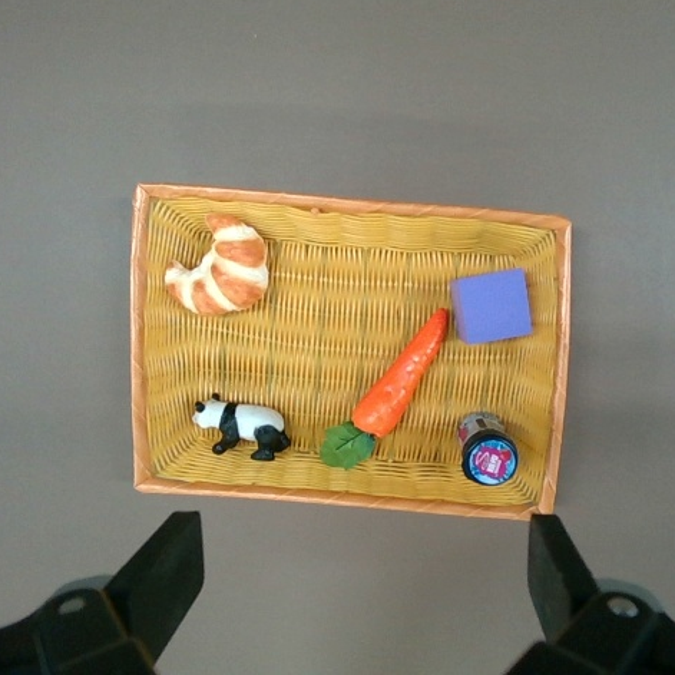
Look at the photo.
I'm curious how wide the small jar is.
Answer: roughly 0.046 m
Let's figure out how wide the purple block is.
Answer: roughly 0.066 m
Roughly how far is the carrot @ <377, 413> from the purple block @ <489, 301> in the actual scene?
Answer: roughly 0.150 m
